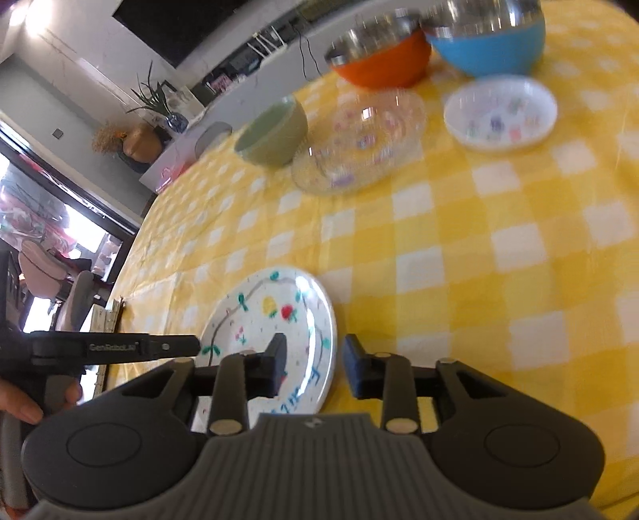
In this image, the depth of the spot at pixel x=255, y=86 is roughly 150.5 centimetres.
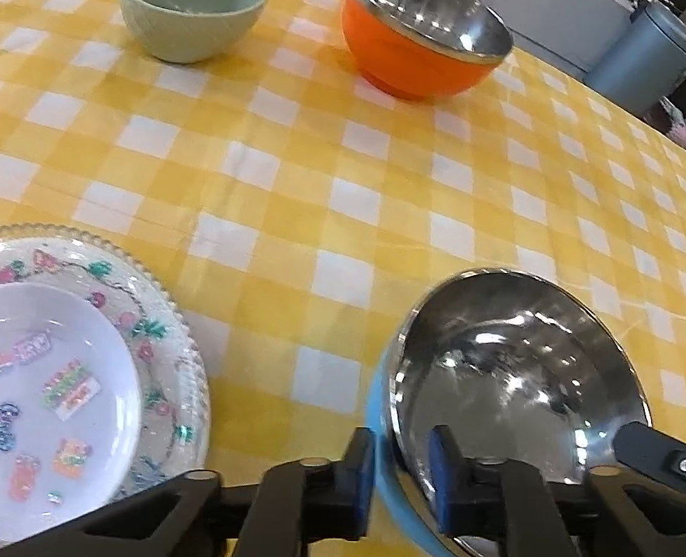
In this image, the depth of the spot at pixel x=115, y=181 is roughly 25.2 centimetres.
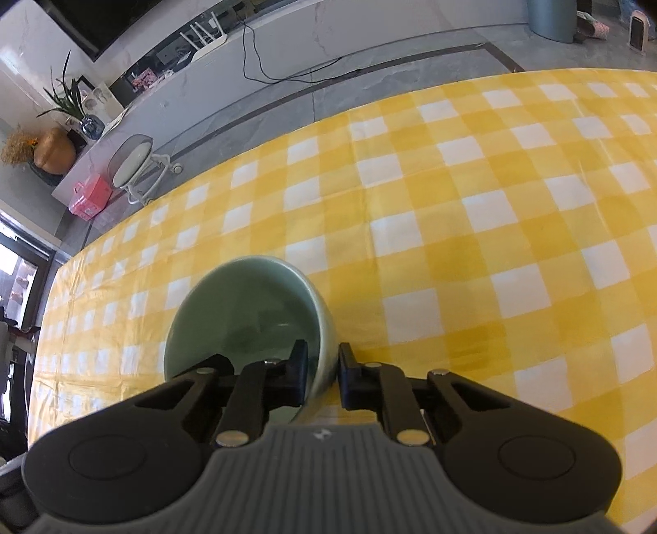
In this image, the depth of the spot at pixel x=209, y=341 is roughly 15.2 centimetres.
